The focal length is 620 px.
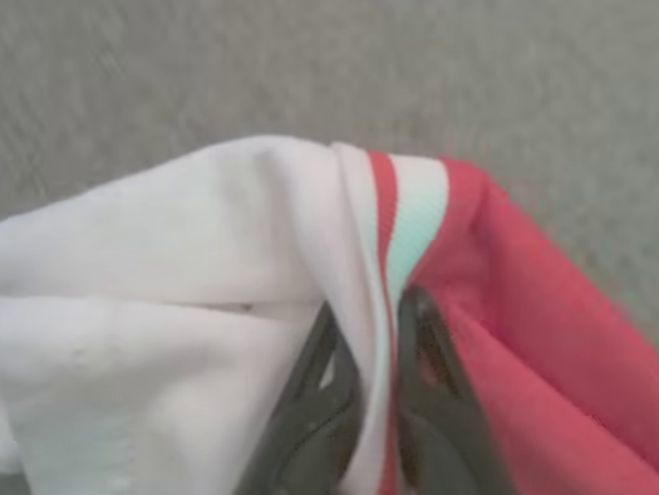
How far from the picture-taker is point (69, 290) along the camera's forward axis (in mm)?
103

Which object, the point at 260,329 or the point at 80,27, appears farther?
the point at 80,27

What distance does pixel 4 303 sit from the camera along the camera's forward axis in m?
0.10

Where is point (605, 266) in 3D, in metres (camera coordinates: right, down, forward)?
(0.063, 0.004, 0.137)

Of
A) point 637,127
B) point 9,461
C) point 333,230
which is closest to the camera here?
point 333,230

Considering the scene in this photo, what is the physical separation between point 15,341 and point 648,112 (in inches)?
5.69

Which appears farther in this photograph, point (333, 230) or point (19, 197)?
point (19, 197)

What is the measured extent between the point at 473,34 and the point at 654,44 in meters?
0.05

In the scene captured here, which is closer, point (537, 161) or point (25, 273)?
point (25, 273)

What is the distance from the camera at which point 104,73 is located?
147mm

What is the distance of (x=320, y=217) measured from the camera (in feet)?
0.30

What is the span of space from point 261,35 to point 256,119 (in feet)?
0.07

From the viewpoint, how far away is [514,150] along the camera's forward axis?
0.14m

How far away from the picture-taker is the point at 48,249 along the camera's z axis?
0.10 metres

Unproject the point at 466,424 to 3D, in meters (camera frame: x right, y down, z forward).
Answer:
(0.016, 0.021, 0.072)

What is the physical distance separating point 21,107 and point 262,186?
7.8 centimetres

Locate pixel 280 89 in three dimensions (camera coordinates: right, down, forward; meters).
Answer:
(-0.011, -0.037, 0.146)

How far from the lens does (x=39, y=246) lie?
4.08 inches

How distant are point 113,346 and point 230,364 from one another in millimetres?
18

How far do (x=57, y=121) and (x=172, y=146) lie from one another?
27 mm

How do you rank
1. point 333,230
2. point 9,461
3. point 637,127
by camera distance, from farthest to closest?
1. point 637,127
2. point 9,461
3. point 333,230

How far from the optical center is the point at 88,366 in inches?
3.80

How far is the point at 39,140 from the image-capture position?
0.470 ft
